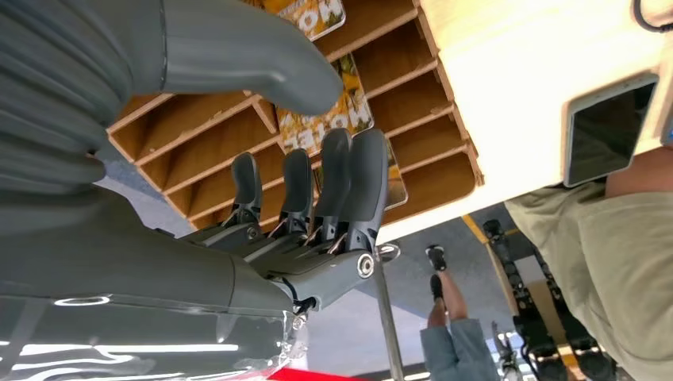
From this vantage point, how far off is the spot at (662, 155)? No need to be exact. Say it as you would aloud. fifty-one centimetres
From where the camera sits, does the spot at (394, 147) lie nearer than the spot at (668, 205)? yes
What is the depth value of the spot at (340, 123)? No need to be exact. Say it as you would aloud. nineteen centimetres
Measure how far the spot at (668, 205) and the spot at (662, 155) are from each other. No need to be exact. Say it as you would aloud. eight centimetres
Quick check: how far is the spot at (340, 123) from the spot at (394, 147)? No need to be exact. Say it as you would aloud. five centimetres
